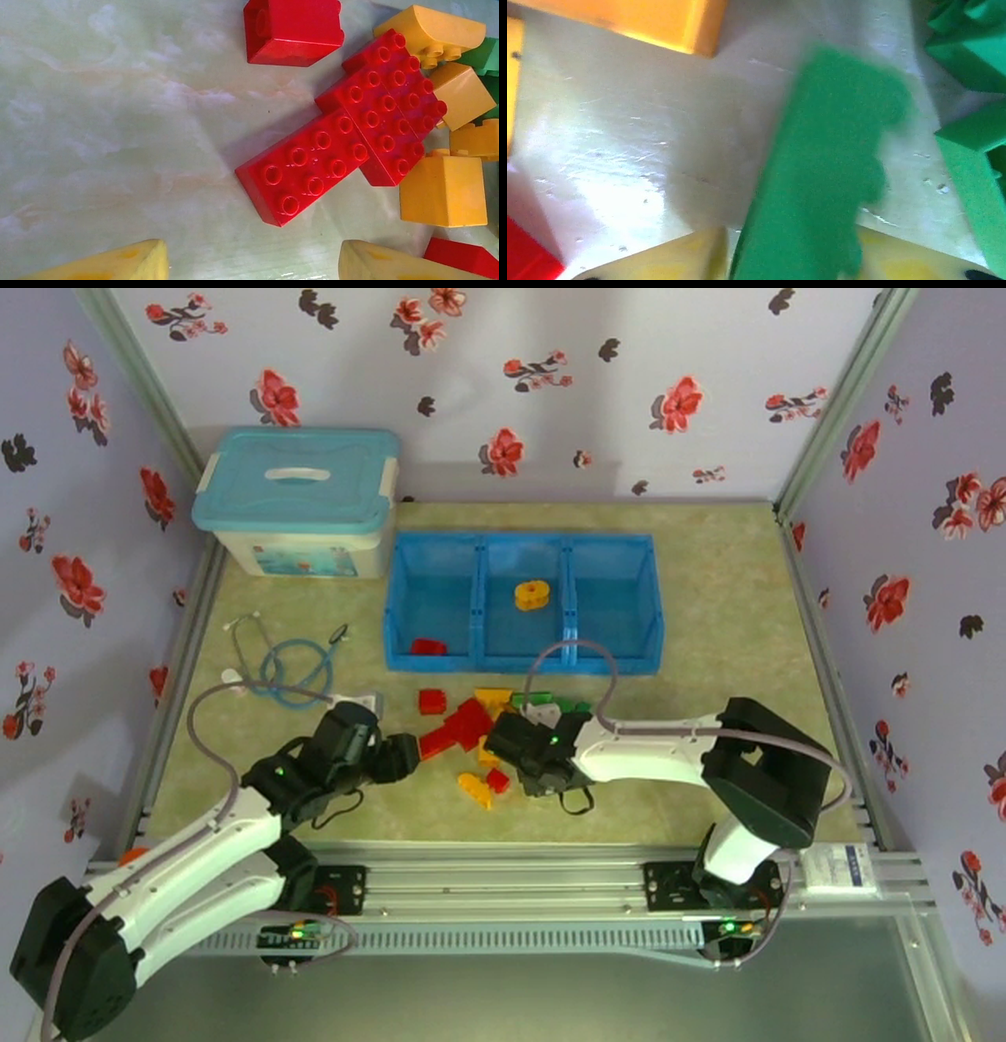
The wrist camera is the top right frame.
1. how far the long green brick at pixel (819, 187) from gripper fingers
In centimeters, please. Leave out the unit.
2.8
